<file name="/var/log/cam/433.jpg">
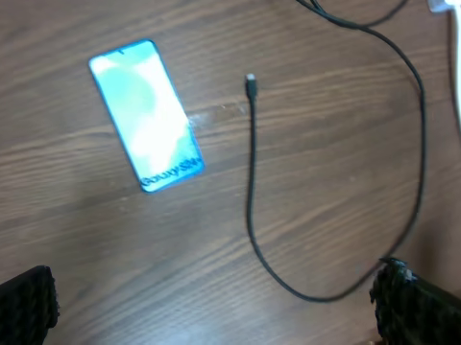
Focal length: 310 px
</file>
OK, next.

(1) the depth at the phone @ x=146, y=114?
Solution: 0.336 meters
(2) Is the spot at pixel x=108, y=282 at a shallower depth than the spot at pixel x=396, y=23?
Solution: Yes
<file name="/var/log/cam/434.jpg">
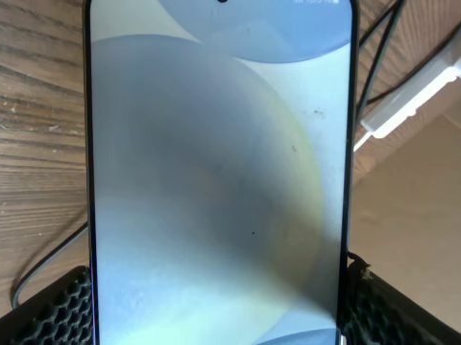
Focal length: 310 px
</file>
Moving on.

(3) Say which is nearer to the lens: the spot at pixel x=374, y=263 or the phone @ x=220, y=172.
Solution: The phone @ x=220, y=172
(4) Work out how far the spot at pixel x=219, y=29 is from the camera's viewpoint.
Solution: 0.075 meters
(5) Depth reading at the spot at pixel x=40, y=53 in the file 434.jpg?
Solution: 0.105 meters
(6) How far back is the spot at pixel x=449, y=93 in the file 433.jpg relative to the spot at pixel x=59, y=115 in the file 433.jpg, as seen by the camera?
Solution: 0.144 meters
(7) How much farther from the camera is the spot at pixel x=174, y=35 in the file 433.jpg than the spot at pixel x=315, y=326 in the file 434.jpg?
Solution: 0.256 meters
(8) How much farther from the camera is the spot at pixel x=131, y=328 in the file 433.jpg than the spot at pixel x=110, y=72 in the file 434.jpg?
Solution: 0.270 meters
